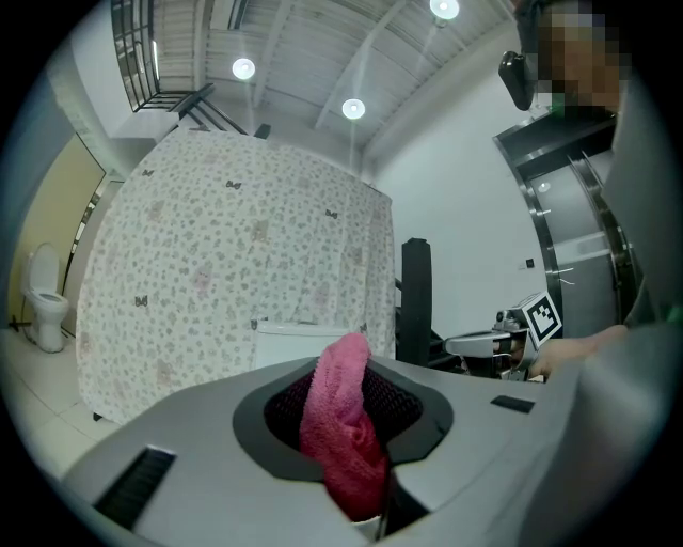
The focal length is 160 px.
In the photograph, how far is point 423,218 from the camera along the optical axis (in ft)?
8.432

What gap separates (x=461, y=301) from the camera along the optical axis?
1884 mm

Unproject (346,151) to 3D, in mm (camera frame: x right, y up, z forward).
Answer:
(118, 3493, 4023)

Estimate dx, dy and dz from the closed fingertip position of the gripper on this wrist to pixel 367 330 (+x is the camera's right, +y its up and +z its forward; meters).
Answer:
(0.155, -0.327, 0.881)

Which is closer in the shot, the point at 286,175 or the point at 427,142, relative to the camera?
the point at 286,175

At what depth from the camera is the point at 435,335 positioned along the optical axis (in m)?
2.078

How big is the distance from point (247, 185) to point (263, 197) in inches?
4.72

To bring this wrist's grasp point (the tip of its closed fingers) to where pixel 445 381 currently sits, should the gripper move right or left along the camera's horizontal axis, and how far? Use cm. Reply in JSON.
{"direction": "right", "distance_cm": 3.8}

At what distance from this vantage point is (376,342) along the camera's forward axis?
1004 millimetres

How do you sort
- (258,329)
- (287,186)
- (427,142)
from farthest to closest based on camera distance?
(427,142) > (287,186) > (258,329)

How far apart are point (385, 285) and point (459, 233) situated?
180.5 centimetres

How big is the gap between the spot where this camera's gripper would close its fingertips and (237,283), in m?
0.742

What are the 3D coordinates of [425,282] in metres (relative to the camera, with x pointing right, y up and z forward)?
(0.561, -0.075, 1.014)

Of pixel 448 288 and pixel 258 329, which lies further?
pixel 448 288

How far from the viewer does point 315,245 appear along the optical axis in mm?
899

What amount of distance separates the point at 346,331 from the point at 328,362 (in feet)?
1.945

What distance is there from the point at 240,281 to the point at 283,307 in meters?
0.236

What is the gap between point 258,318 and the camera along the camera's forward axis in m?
0.682

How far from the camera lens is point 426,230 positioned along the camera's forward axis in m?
2.497

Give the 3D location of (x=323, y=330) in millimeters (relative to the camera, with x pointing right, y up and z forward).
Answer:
(-70, -227, 591)

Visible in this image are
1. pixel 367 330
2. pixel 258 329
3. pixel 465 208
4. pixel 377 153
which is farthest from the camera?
pixel 377 153

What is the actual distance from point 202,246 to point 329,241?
0.673m

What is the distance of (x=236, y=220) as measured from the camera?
70.5cm

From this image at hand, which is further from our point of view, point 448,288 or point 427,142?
point 427,142

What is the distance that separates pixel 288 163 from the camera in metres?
0.897

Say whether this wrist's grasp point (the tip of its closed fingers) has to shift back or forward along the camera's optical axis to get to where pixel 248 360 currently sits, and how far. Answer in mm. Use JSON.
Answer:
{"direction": "forward", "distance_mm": 508}

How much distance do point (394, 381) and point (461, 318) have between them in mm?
2453
